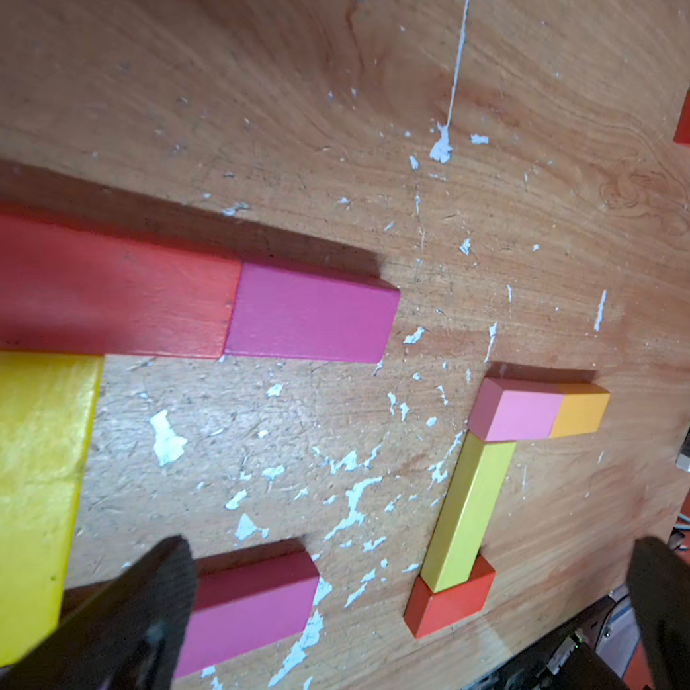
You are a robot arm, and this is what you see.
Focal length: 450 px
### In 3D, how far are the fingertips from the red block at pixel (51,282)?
The gap is 0.101 m.

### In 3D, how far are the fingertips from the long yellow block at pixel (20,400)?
The gap is 0.100 m.

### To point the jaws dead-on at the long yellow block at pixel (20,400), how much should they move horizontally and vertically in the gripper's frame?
It's 0.094 m to the left and 0.020 m up in the gripper's frame.

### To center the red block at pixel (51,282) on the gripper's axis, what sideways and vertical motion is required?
The sideways and vertical offset from the gripper's axis to the red block at pixel (51,282) is 0.084 m to the left and 0.046 m up.

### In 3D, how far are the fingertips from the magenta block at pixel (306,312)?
The gap is 0.078 m.

